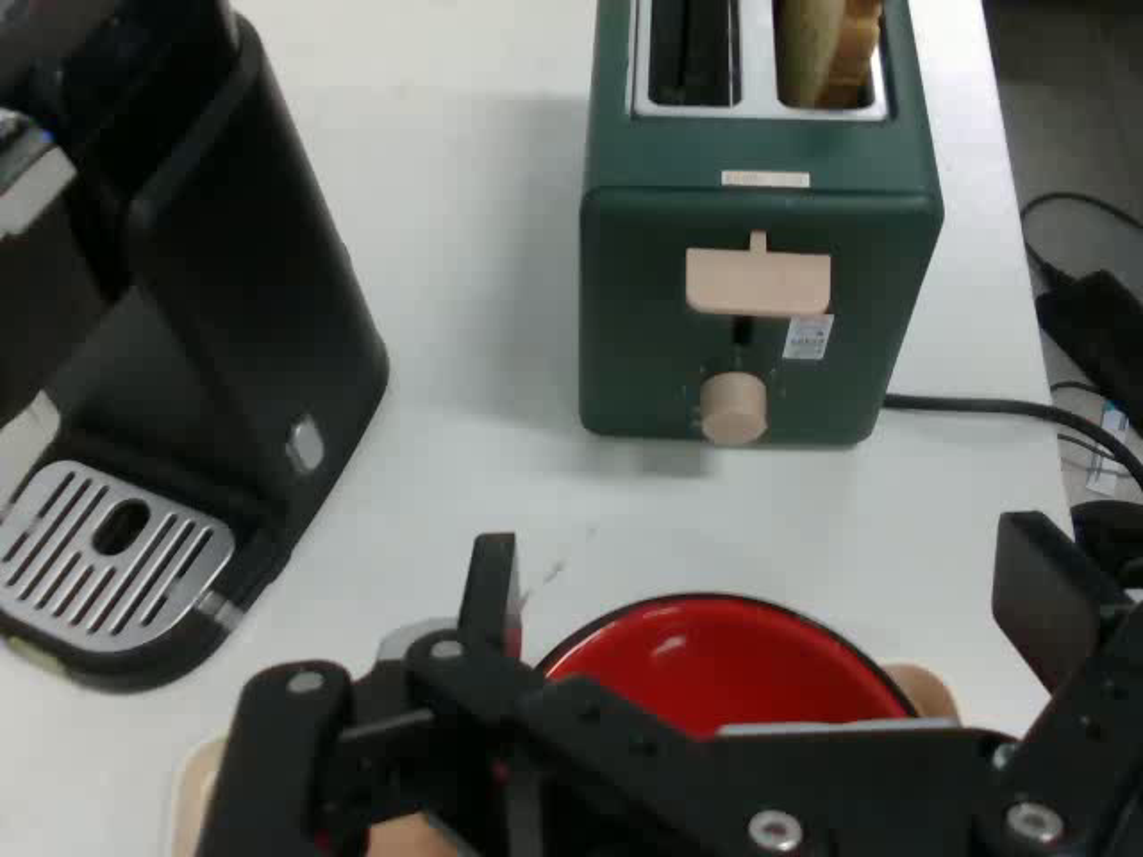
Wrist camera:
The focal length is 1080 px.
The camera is 42 cm above the table.
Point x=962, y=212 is 0 cm above the table.
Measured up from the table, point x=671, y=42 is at 9 cm.
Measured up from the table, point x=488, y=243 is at 0 cm.
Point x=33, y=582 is 2 cm above the table.
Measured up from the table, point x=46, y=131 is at 23 cm.
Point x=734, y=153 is 16 cm above the table.
